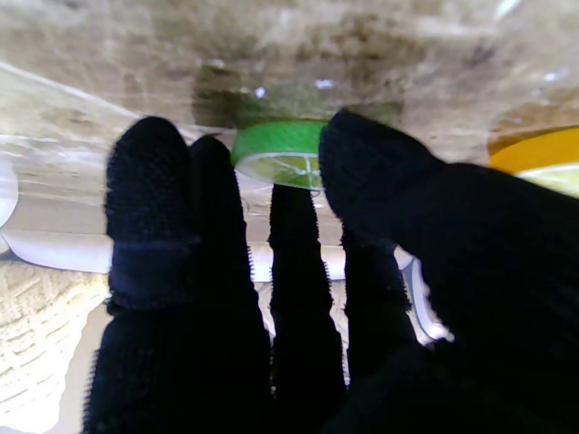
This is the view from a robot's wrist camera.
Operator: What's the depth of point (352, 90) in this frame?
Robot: 6.8 centimeters
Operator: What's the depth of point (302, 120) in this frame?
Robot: 9.3 centimeters
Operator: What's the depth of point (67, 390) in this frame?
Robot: 36.5 centimeters
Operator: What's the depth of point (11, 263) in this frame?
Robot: 40.5 centimeters
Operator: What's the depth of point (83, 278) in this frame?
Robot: 40.9 centimeters
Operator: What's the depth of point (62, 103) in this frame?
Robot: 9.3 centimeters
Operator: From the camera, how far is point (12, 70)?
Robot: 7.7 centimeters
